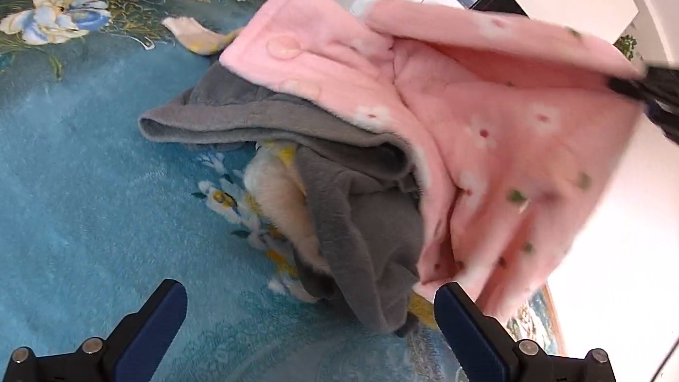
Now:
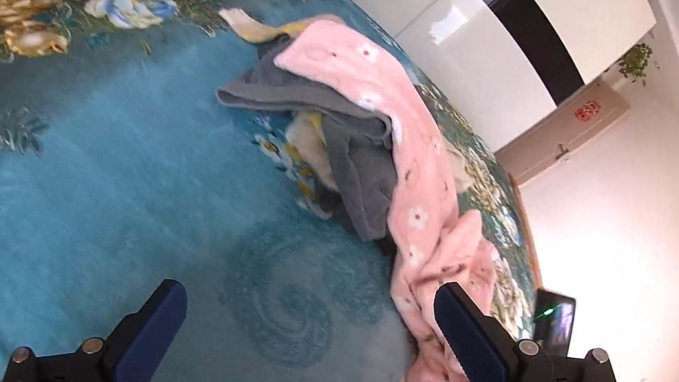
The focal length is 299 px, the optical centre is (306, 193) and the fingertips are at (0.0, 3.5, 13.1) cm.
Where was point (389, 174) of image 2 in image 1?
[413, 237]
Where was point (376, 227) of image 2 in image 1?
[395, 315]
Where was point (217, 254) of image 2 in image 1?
out of view
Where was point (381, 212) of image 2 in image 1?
[403, 294]
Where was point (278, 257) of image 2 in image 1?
out of view
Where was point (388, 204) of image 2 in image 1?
[413, 282]
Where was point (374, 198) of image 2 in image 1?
[392, 276]
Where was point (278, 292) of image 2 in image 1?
out of view
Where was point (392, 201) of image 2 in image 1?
[419, 277]
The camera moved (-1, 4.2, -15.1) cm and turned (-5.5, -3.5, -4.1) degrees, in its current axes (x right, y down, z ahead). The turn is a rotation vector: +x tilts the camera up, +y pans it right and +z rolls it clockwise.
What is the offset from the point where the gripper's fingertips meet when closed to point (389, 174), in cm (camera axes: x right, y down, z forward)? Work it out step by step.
Same point in image 1: (413, 237)
Lens distortion: small
With the camera's turn undone = (413, 237) rotated by (5.5, 3.5, 4.1) degrees = (430, 217)
Disparity in y = 217 - 174 = 43 px
Pixels from centre = 217 - 193 = 24 px
Depth = (focal length × move down - pixels from centre × move ahead) / disparity = (299 × 4.2 - 24 × (-15.1)) / 43 = (1255.8 - (-362.4)) / 43 = 1618.2 / 43 = 37.6 cm
Right of the camera ≈ 10.7 cm
Down from the camera ≈ -2.4 cm
From the fingertips = (right, down, depth) - fingertips = (10.7, -2.4, 37.6) - (0.0, 3.5, 13.1) = (10.7, -5.9, 24.5) cm
Between the fingers? no
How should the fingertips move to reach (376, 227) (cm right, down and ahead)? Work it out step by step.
Same point in image 1: (395, 315)
Lens distortion: too large to triangulate
Estimated depth ≈ 38.1 cm
Right of the camera ≈ 9.1 cm
Down from the camera ≈ 4.4 cm
From the fingertips = (right, down, depth) - fingertips = (9.1, 4.4, 38.1) - (0.0, 3.5, 13.1) = (9.1, 0.9, 25.0) cm
Between the fingers? no
